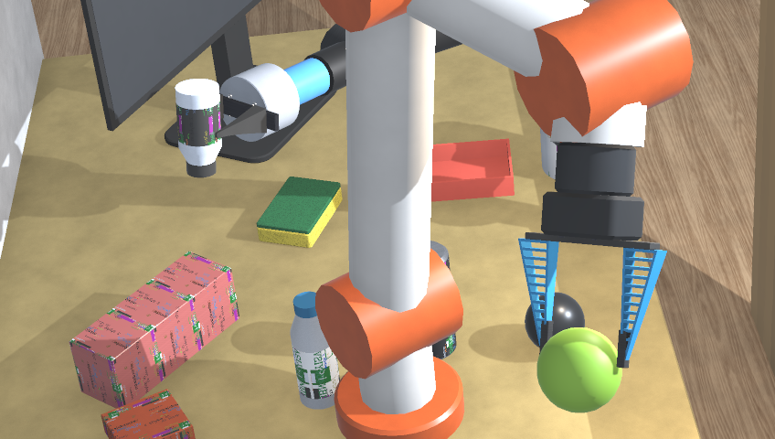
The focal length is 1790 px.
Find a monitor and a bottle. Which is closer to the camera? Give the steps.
Monitor: pixel (164, 48), depth: about 224.8 cm
Bottle: pixel (313, 356), depth: about 191.0 cm
Depths: 191.0 < 224.8
Answer: bottle
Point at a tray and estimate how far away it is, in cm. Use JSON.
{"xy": [472, 170], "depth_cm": 231.1}
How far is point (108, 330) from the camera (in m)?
1.981
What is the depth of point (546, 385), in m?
1.538
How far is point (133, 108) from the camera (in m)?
2.216
